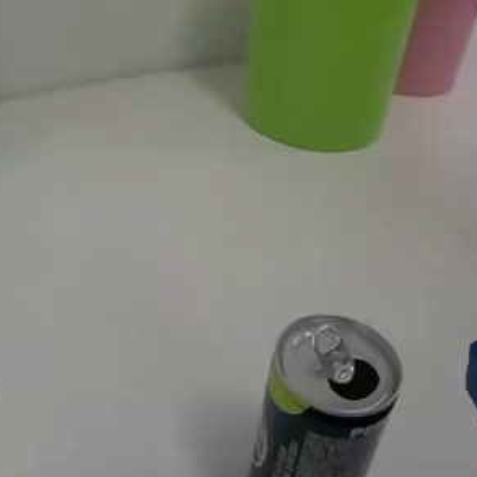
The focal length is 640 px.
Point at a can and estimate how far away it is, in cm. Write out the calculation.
Position in the image: (326, 401)
Edge pixels: (260, 419), (375, 450)
Span in the image = sqrt((375 - 260)^2 + (450 - 419)^2) = 119 px
Physical span: about 4.9 cm
Depth = focal length * physical span / span in the image = 640 * 4.9 / 119 = 26.4 cm
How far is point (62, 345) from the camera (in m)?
0.386
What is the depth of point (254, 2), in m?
0.609
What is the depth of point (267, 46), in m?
0.604
